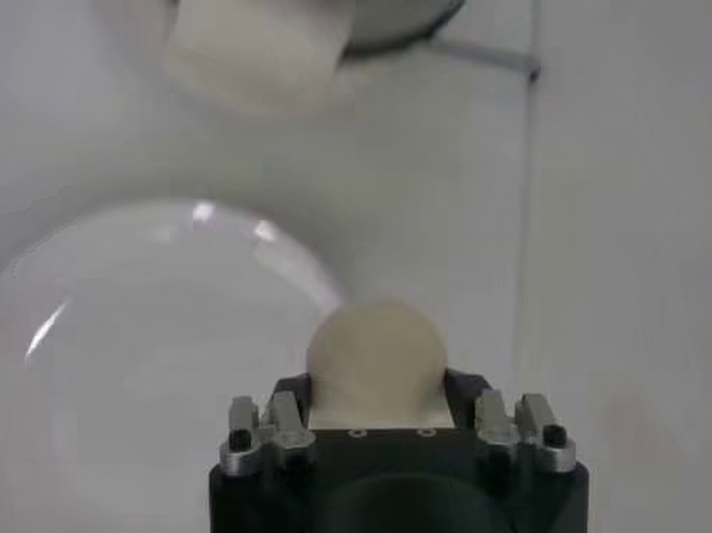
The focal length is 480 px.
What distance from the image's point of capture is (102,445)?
36.7 centimetres

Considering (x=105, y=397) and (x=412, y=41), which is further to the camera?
(x=105, y=397)

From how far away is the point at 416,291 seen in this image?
48.9 centimetres

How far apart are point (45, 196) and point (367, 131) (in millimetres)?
283

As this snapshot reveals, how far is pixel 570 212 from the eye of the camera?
1.627 ft

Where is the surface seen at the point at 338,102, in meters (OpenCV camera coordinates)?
(-0.017, -0.158, 0.463)

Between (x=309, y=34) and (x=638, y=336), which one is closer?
(x=309, y=34)

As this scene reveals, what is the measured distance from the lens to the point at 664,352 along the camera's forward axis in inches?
15.43

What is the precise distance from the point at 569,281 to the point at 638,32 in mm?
245

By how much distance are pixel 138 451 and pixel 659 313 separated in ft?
1.461

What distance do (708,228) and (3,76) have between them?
1.820 feet

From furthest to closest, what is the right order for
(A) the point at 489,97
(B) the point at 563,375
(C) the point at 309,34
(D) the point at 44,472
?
1. (A) the point at 489,97
2. (B) the point at 563,375
3. (D) the point at 44,472
4. (C) the point at 309,34

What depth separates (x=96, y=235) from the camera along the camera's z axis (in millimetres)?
354

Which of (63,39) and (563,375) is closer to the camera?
(63,39)

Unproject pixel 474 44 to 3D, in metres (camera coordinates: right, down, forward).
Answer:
(0.131, -0.245, 0.529)

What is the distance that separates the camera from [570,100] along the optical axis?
0.514 metres

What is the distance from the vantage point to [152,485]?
38.0 cm

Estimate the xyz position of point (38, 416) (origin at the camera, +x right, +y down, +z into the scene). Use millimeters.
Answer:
(-234, 111, 348)

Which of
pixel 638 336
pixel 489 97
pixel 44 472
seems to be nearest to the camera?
pixel 44 472

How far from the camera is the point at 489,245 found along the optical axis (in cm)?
52.6

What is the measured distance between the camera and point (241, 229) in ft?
1.301

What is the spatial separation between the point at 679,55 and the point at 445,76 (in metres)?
0.211

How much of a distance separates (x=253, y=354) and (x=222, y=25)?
0.270 m
